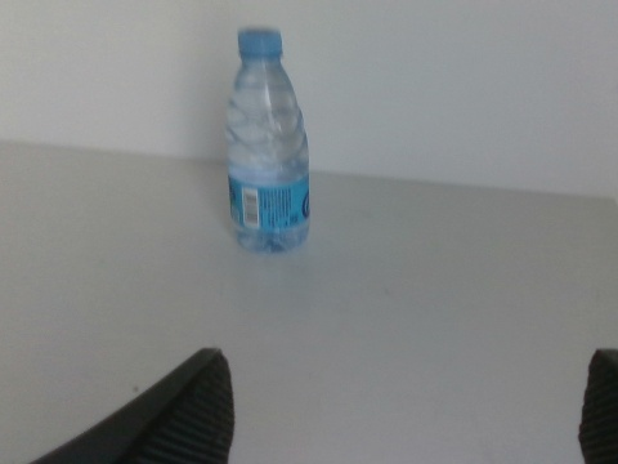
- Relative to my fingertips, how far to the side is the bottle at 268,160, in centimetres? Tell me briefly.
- That's 9.5 centimetres left.
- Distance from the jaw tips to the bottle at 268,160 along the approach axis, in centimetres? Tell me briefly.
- The bottle at 268,160: 33.8 centimetres.
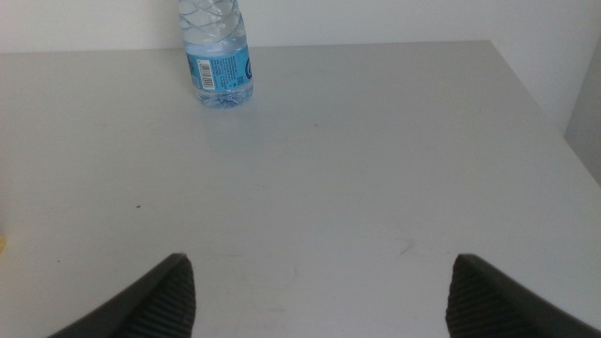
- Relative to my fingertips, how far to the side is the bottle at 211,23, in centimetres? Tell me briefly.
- That's 9.5 centimetres left.
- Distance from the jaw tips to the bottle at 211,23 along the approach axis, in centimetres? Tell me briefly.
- The bottle at 211,23: 33.9 centimetres.
